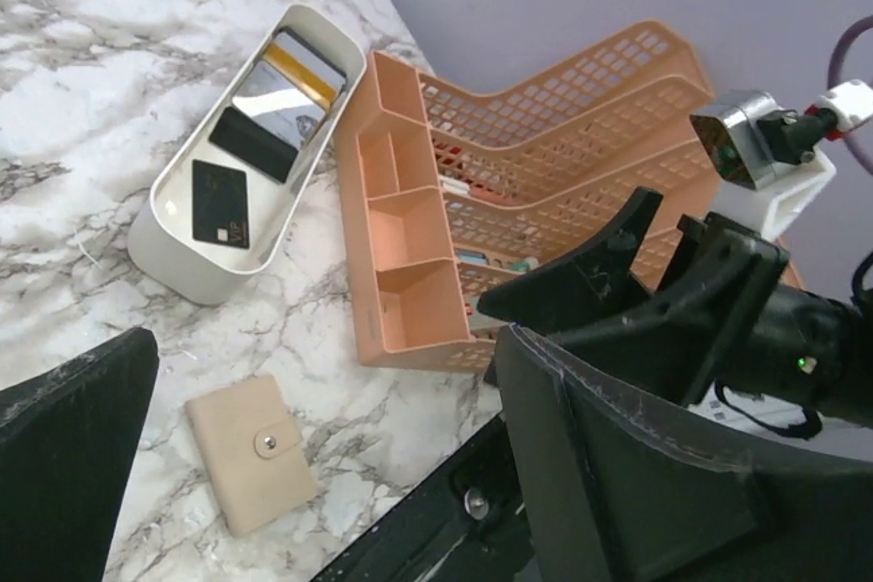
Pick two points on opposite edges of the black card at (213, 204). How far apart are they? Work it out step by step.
Physical size ~ 5.1 cm
Endpoints: (193, 204), (247, 204)
Size in the image = 247 - 193 = 54 px
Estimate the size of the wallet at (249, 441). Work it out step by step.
Physical size ~ 10.3 cm
Endpoints: (231, 387), (276, 518)
Size in the image = sqrt((276 - 231)**2 + (518 - 387)**2) = 139 px
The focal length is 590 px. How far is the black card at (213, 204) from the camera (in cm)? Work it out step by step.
Distance from the camera = focal length * physical size / size in the image = 590 * 5.1 / 54 = 55.7 cm
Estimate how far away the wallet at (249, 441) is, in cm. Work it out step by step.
Distance from the camera = focal length * physical size / size in the image = 590 * 10.3 / 139 = 43.7 cm
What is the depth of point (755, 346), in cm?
26.6
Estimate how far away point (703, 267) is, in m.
0.241
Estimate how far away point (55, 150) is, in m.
0.471
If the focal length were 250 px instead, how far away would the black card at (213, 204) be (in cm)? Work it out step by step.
Distance from the camera = focal length * physical size / size in the image = 250 * 5.1 / 54 = 23.6 cm
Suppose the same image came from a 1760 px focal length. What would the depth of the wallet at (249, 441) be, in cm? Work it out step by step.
Distance from the camera = focal length * physical size / size in the image = 1760 * 10.3 / 139 = 130.4 cm
